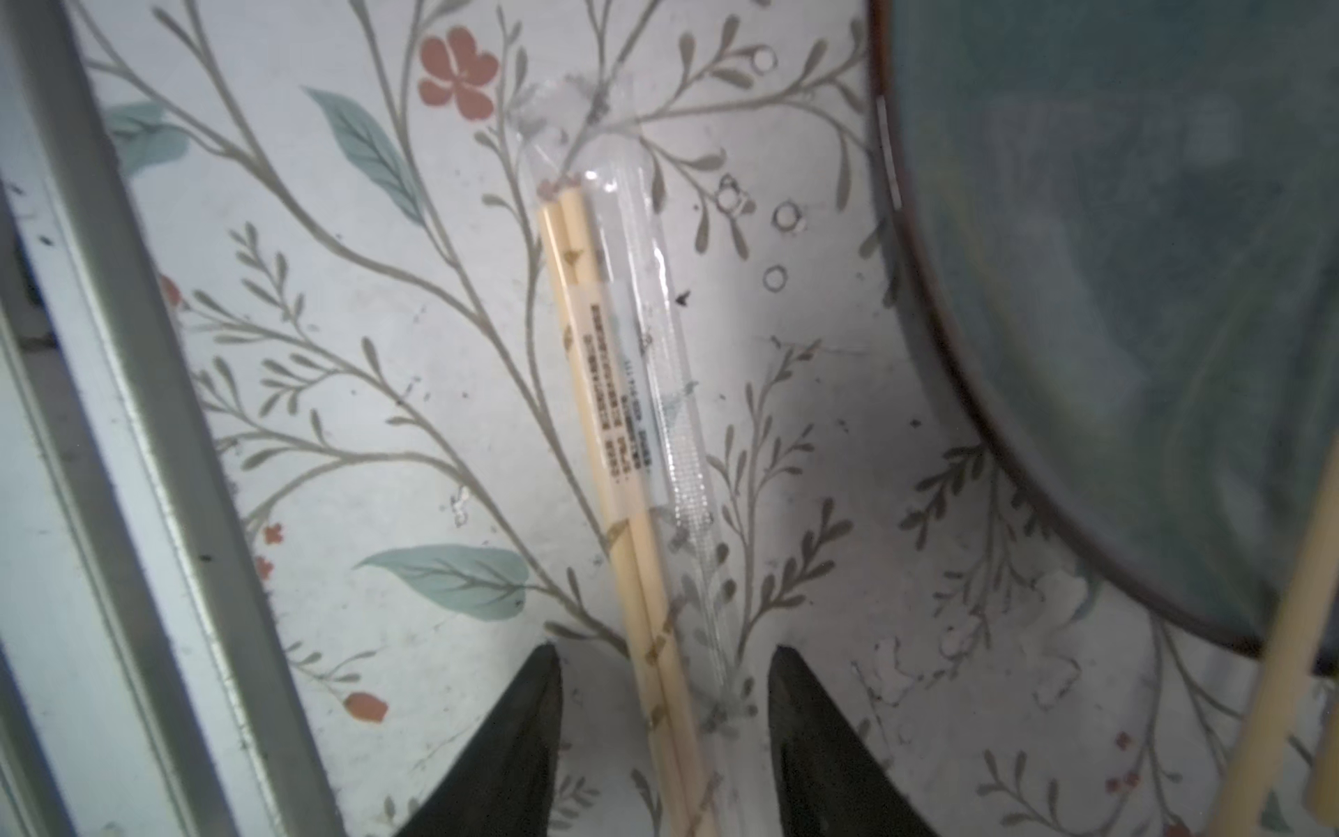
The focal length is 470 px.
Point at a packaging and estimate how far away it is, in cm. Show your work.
Location: (579, 141)
Opposite edges: (591, 472), (703, 448)
Span in pixels = √((703 - 591)² + (472 - 448)²) = 115 px
Real span ≈ 2.4 cm
Distance from the camera = focal length × real span / span in pixels = 470 × 2.4 / 115 = 9.8 cm
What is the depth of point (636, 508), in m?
0.10
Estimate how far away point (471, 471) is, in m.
0.10
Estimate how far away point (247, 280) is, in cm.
9.1
